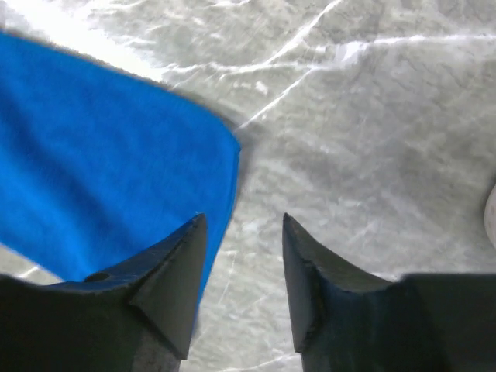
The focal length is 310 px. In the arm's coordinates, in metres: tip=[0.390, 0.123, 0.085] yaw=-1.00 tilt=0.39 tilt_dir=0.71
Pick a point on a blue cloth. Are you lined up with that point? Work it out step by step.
Blue cloth: at (111, 159)
Where the gripper would land: (253, 162)
Gap right in the picture ≈ -0.101 m
Gap up in the picture ≈ 0.002 m
Picture right, in the arm's axes = (cos(yaw), sin(yaw)) = (cos(-1.00), sin(-1.00)) = (0.540, -0.841)
Picture up, in the arm's axes = (-sin(yaw), cos(yaw)) = (0.841, 0.540)
Move = gap right × picture right + gap up × picture up = -0.101 × (0.540, -0.841) + 0.002 × (0.841, 0.540) = (-0.053, 0.086) m
Target = tip + move = (0.390, 0.123) + (-0.053, 0.086) = (0.337, 0.209) m
Distance to move = √((-0.053)² + 0.086²) = 0.101 m
Lined up (within 0.02 m)? 0.101 ≥ 0.02, so no
